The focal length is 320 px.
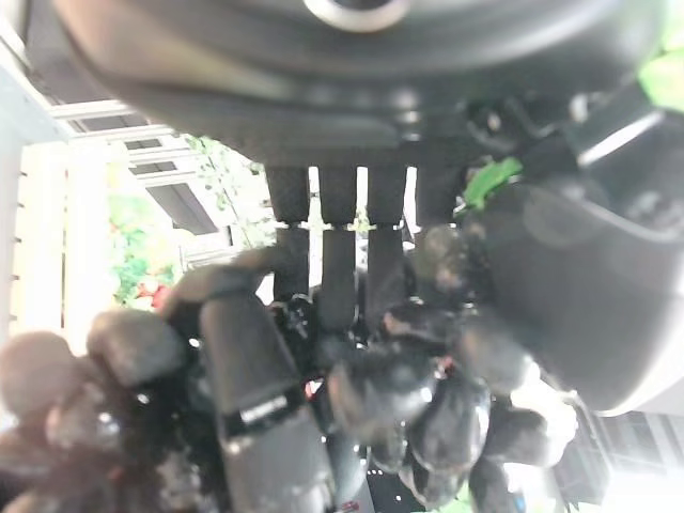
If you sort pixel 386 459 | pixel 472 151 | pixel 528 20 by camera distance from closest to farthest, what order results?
pixel 528 20
pixel 472 151
pixel 386 459

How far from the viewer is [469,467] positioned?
0.267ft

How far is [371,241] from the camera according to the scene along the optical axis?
11.9 cm

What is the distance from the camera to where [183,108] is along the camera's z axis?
0.057 metres

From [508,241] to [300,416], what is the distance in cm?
6.3

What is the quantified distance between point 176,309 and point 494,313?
8.6 centimetres

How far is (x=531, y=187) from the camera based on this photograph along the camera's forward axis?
2.54 inches

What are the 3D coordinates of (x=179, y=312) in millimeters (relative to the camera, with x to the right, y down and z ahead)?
(-51, 13, 93)

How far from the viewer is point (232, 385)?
0.244 ft

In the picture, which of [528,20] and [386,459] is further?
[386,459]

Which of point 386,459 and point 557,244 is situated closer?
point 557,244

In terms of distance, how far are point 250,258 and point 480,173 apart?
0.072 m

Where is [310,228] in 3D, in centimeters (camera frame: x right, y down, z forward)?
(-1.8, -1.5, 12.3)

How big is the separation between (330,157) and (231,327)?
4.9cm

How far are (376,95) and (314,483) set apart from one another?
0.083 meters

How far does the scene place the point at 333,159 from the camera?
74mm

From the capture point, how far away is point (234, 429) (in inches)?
2.85

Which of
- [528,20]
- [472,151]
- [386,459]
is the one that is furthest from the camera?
[386,459]

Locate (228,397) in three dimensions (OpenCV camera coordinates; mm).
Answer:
(-29, 29, 73)

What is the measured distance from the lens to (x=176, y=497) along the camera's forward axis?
8.1 cm

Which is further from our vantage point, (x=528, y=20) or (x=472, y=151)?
(x=472, y=151)

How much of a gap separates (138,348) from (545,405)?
0.113 metres

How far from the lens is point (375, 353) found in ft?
0.263
